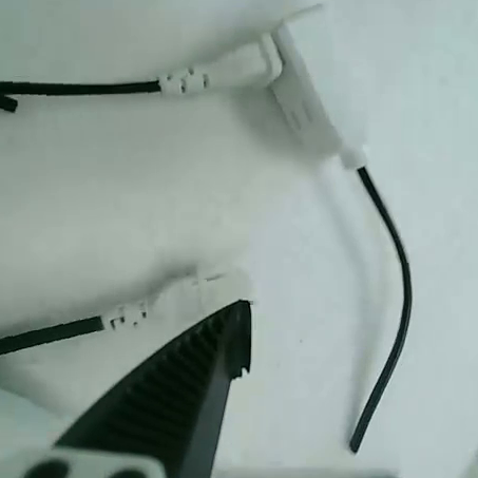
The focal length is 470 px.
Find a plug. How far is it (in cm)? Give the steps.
Position in the image: (311, 90)
Edges: (288, 18), (334, 154)
Size in pixels = sqrt((334 - 288)**2 + (154 - 18)**2) = 144 px
Real size ~ 4.9 cm
Distance = focal length * real size / size in pixels = 470 * 4.9 / 144 = 16.0 cm
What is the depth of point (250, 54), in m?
0.159
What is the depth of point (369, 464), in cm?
21.3
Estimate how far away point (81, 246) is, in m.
0.169
